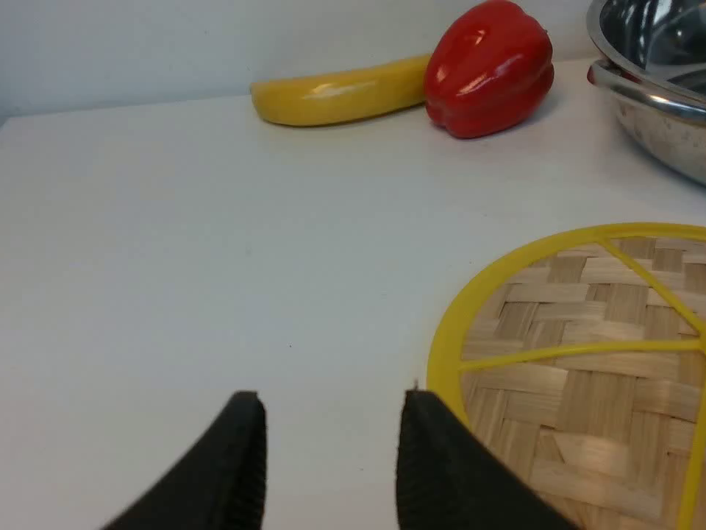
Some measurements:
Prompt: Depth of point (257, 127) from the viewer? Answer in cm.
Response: That's 51.8 centimetres.

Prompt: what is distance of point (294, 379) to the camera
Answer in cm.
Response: The camera is 31.3 centimetres from point (294, 379).

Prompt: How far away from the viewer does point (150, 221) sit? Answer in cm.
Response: Looks like 42.5 centimetres.

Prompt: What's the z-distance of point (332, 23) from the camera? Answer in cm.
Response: That's 52.9 centimetres.

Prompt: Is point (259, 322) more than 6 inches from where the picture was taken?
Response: Yes

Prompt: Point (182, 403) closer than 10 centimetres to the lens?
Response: No

